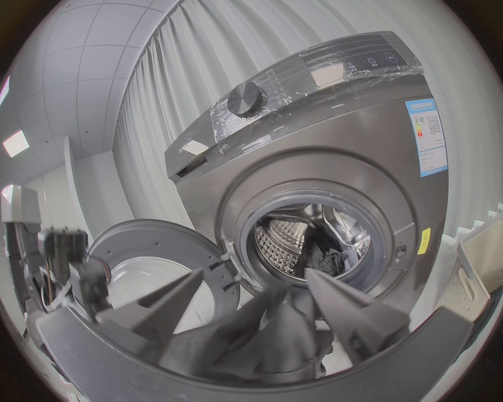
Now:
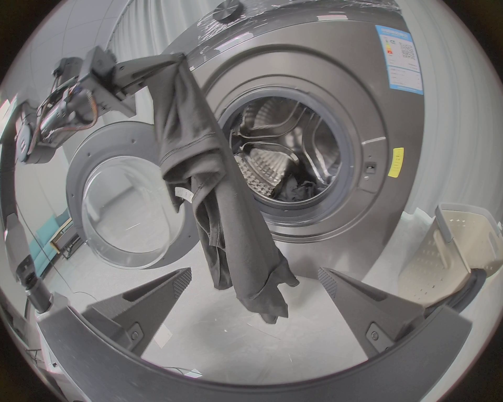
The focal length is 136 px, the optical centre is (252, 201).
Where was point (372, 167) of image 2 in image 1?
[402, 251]
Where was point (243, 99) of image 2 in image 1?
[270, 205]
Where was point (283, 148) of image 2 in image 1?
[304, 220]
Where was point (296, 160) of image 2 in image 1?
[317, 227]
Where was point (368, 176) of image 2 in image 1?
[399, 258]
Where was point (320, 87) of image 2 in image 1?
[351, 188]
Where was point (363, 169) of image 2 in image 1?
[394, 254]
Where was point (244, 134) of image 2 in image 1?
hidden
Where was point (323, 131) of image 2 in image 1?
hidden
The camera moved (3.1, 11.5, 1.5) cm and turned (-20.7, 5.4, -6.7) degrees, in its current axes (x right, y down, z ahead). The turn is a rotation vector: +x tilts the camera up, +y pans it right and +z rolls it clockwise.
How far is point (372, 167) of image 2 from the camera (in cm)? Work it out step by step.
In image 1: (402, 251)
Lens distortion: too large to triangulate
Depth by eye ≈ 19.3 cm
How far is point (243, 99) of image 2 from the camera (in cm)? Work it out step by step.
In image 1: (270, 205)
Lens distortion: too large to triangulate
Depth by eye ≈ 22.3 cm
